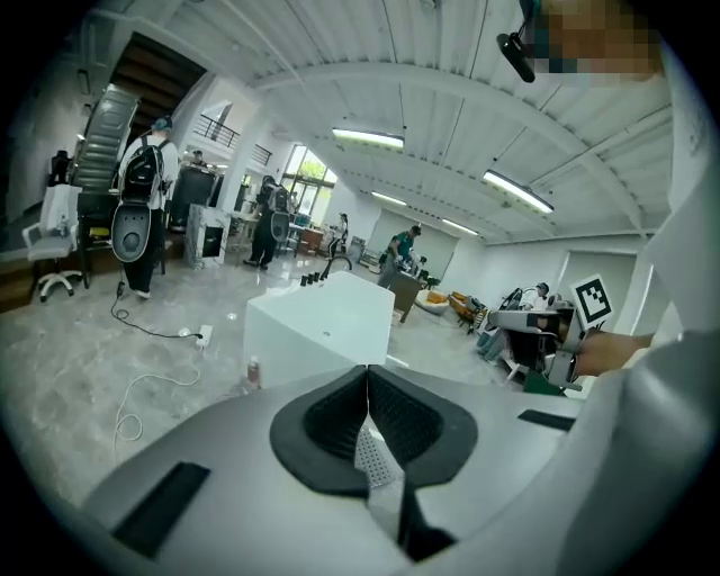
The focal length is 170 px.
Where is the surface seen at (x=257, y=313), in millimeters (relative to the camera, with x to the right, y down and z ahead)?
(-542, 137, 778)

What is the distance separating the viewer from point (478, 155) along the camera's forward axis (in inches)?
75.00

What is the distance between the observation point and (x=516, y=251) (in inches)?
154.22

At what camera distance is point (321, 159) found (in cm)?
365.5

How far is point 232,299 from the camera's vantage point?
158.3 cm

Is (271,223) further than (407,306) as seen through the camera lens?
No

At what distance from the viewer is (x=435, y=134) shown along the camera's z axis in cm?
189.1

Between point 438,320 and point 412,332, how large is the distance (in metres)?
1.588

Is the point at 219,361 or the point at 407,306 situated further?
the point at 407,306

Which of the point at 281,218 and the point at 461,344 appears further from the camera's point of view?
the point at 461,344

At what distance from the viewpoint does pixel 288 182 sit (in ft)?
15.740

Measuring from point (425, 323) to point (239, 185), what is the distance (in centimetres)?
425.2

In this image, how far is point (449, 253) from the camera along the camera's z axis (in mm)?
5141

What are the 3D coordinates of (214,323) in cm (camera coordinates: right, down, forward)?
(-129.1, 32.0, 117.6)

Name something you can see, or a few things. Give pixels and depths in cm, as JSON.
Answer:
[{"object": "tub", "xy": [321, 329], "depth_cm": 83.4}]

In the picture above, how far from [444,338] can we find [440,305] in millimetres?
1442

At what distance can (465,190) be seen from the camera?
3211 millimetres

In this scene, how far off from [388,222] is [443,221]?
1.686 meters
